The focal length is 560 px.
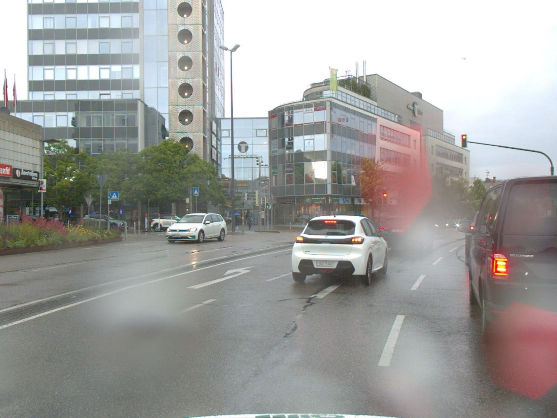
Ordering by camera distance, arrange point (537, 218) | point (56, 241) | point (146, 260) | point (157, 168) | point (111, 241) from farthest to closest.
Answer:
point (157, 168) → point (111, 241) → point (56, 241) → point (146, 260) → point (537, 218)

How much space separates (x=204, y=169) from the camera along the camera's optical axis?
225ft

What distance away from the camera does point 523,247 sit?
614cm

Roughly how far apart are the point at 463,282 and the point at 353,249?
5.30 metres

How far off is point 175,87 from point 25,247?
58.9 meters

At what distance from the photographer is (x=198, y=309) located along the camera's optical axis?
8917mm

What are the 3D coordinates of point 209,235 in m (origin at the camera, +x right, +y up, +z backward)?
(-3.53, -1.31, -28.68)

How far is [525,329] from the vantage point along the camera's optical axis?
6.04 m

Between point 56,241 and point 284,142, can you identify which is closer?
point 56,241

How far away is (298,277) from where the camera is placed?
12167 millimetres

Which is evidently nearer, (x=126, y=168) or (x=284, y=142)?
(x=126, y=168)

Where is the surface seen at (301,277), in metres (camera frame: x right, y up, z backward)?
(0.50, -1.42, -12.30)

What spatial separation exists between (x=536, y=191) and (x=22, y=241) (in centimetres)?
1872

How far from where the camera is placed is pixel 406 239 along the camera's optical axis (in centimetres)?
2150

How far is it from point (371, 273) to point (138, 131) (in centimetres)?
6866

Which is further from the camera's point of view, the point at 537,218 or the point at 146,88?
the point at 146,88

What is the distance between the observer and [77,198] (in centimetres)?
7068

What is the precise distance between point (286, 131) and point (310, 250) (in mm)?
68170

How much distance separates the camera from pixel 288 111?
7890cm

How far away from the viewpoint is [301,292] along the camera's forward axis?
1090cm

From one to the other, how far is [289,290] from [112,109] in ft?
232

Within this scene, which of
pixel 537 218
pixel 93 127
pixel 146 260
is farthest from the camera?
pixel 93 127

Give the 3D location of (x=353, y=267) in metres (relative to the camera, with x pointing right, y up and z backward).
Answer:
(1.52, -1.13, -11.43)
